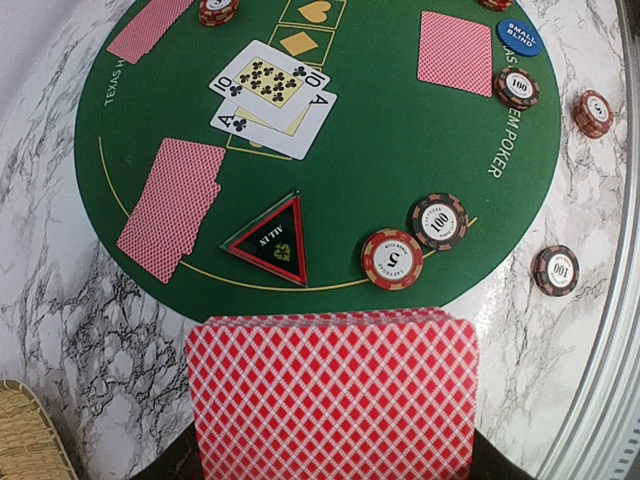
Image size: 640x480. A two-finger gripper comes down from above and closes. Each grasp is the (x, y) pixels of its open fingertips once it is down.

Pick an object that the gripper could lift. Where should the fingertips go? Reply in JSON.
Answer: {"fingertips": [[487, 68], [541, 114]]}

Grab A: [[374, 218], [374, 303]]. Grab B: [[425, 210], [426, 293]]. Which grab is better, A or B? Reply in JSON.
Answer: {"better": "A", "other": "slips"}

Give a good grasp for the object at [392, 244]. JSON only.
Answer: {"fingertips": [[365, 220], [412, 299]]}

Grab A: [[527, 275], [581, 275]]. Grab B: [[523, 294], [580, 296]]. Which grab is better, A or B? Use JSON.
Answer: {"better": "A", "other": "slips"}

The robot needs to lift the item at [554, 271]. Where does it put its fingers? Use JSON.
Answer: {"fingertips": [[552, 233], [557, 309]]}

